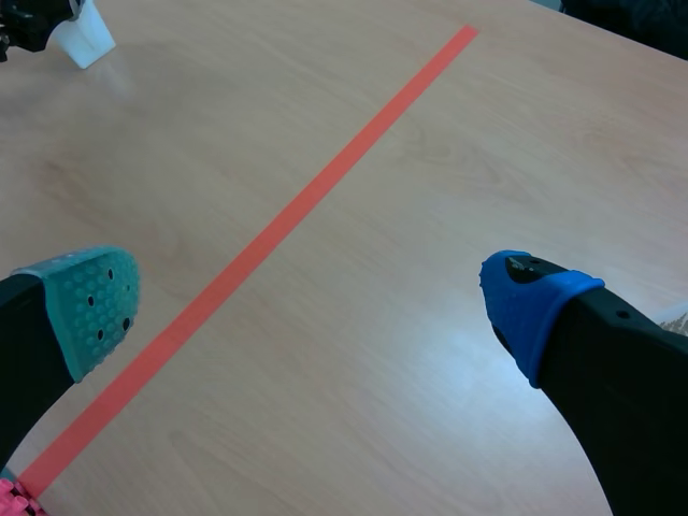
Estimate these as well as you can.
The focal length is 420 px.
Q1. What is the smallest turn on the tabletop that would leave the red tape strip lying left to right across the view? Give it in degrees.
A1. 53

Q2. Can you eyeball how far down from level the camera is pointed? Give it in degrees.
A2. 63

